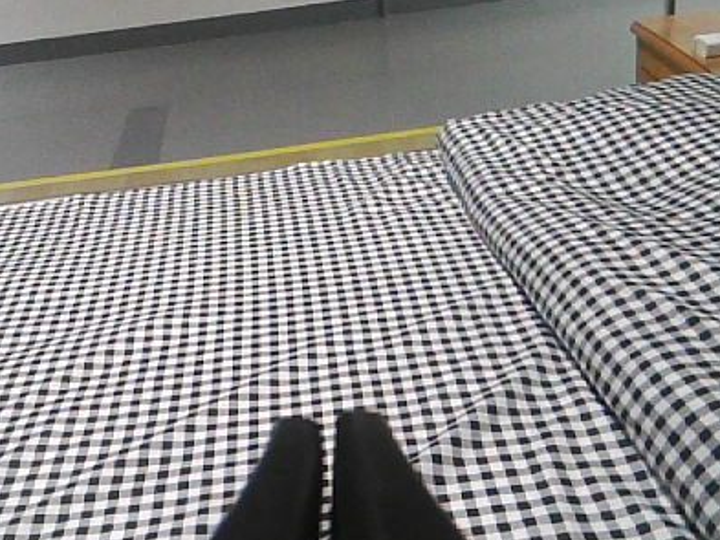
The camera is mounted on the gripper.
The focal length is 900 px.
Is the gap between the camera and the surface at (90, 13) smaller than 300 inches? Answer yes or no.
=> yes
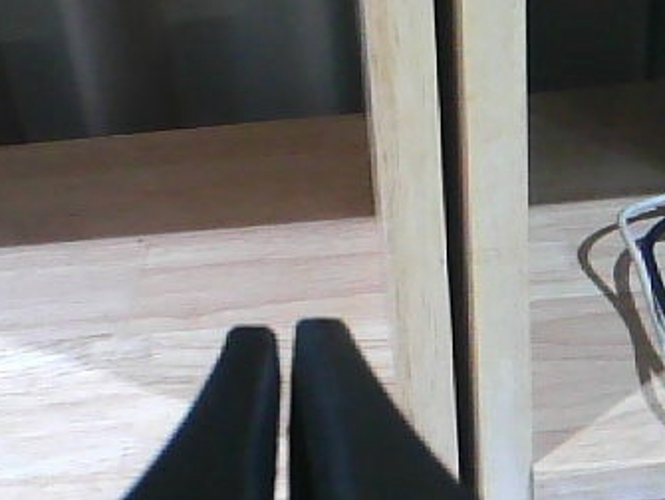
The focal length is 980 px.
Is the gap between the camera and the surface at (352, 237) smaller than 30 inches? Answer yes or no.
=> yes
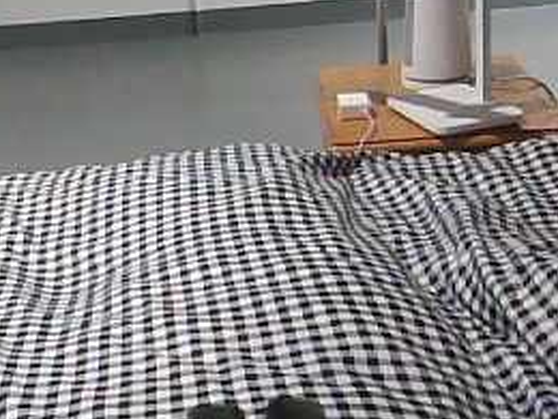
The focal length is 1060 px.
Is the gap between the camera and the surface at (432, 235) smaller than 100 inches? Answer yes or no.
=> yes
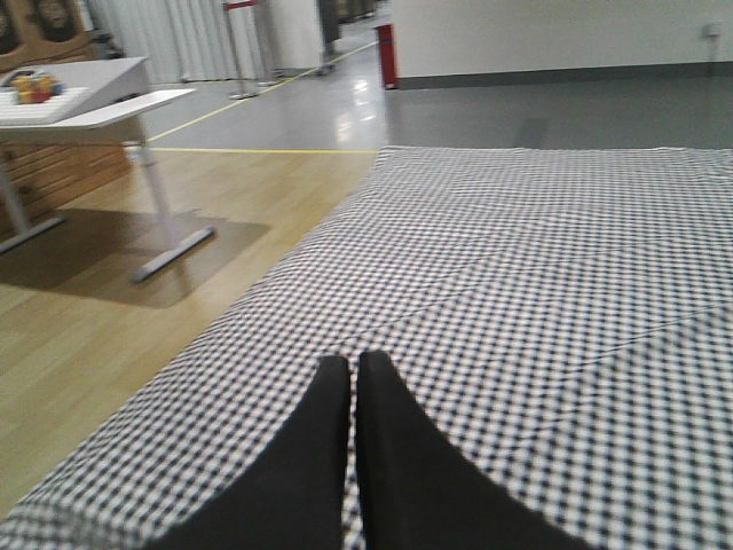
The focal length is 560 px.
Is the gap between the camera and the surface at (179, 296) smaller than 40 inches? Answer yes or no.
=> no
